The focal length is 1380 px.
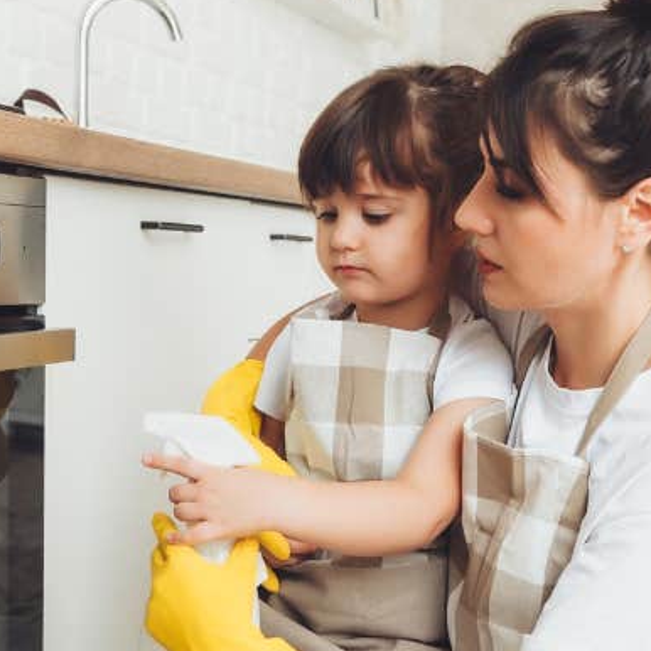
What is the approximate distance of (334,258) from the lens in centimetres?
133

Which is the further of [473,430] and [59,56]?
[59,56]

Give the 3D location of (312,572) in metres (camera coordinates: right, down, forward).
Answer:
(-0.01, 0.24, 1.31)

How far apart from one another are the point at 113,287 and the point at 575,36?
615 millimetres

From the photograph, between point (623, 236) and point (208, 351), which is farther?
point (208, 351)

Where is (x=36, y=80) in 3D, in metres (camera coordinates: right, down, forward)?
(-0.48, -0.40, 2.35)

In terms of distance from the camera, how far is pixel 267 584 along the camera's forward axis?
1298mm

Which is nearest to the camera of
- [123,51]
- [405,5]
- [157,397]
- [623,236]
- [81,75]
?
[623,236]

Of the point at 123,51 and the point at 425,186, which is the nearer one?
the point at 425,186

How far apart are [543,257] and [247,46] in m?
2.30

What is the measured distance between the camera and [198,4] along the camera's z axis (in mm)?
3031

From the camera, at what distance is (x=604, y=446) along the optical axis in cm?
114

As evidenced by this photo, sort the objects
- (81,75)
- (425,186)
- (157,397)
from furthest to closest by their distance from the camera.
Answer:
1. (81,75)
2. (157,397)
3. (425,186)

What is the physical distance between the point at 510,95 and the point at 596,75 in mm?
69

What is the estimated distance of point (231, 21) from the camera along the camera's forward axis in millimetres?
3220

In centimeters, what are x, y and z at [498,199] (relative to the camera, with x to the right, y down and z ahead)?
(14, -10, 114)

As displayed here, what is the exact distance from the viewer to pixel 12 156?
4.10 ft

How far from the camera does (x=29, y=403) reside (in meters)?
1.32

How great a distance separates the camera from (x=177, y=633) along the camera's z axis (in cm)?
111

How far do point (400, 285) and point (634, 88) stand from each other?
0.34m

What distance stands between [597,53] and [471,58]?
437cm

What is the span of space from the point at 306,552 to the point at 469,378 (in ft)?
0.78

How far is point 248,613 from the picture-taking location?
1121mm
